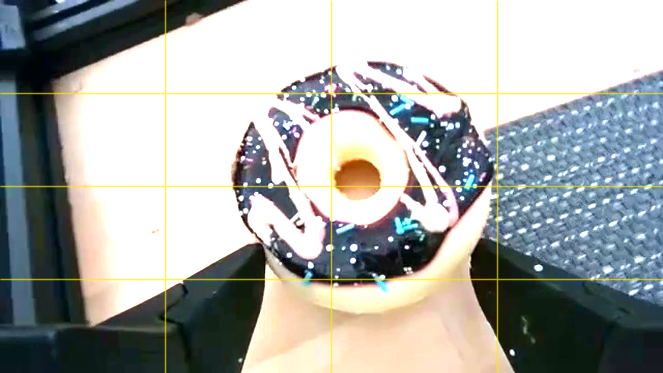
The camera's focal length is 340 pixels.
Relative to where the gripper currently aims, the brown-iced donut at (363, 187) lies 0.1 cm to the left and 2.1 cm up.
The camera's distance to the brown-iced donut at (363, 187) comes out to 10.2 cm.
